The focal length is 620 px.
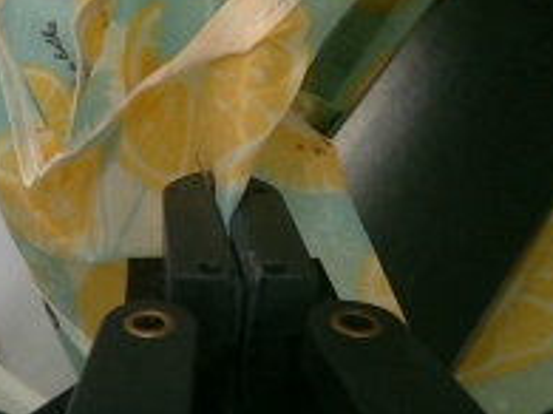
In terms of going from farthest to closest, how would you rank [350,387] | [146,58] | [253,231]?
[146,58], [253,231], [350,387]

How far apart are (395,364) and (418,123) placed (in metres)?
0.11

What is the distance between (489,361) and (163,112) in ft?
0.36

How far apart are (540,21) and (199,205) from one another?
122 mm

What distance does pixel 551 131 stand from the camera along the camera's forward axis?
171mm

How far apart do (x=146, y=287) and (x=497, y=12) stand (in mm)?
133

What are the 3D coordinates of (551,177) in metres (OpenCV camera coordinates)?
(0.066, -0.008, 0.168)

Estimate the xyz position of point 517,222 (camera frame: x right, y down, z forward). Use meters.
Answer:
(0.057, 0.004, 0.165)

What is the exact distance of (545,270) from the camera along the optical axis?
18.3 cm

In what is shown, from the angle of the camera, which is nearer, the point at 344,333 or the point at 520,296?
the point at 344,333

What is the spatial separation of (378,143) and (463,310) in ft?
0.15

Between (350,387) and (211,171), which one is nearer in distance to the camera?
(350,387)

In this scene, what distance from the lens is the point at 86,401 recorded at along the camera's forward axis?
60 mm

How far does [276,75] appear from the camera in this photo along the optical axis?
0.374 ft

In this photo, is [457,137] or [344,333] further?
[457,137]

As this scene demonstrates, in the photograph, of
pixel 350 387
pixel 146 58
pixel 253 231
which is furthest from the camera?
pixel 146 58

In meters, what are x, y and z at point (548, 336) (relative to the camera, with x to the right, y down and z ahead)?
(0.069, 0.033, 0.177)

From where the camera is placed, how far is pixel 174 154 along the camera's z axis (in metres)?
0.13

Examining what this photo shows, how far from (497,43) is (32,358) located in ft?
0.59

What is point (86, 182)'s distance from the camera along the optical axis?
137 mm

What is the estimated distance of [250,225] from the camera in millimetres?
95

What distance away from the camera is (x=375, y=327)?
0.254 ft

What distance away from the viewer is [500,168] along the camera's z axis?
0.548 ft
